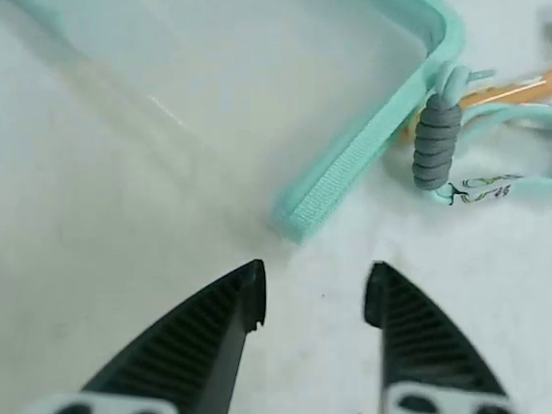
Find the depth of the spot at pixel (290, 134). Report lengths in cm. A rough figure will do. Close to 22 centimeters.
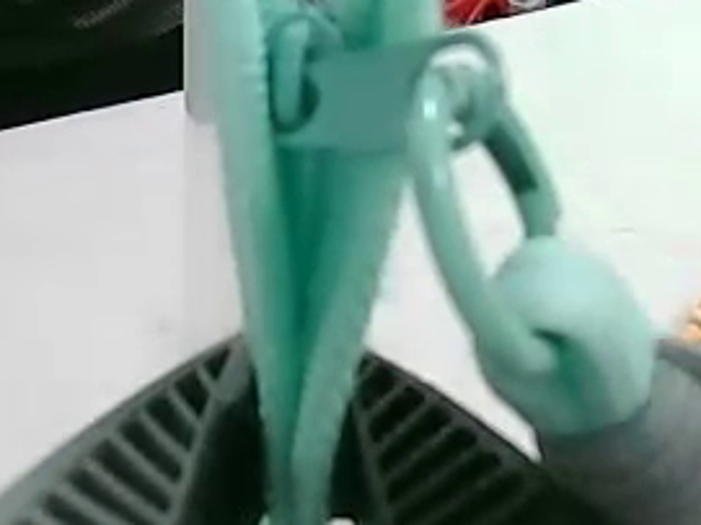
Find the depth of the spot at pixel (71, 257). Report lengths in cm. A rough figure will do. Close to 42 centimeters.
